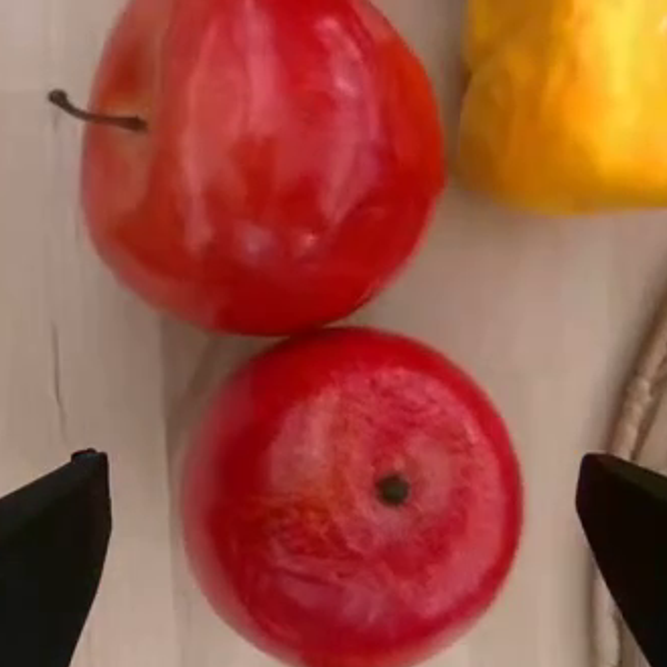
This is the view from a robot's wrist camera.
Turn the picture a quarter turn clockwise: would the yellow pepper at (663,88) be above or below the red apple? Below
Which way do you tap the yellow pepper at (663,88), right or left in this view, to close the gap between it and the red apple? Left
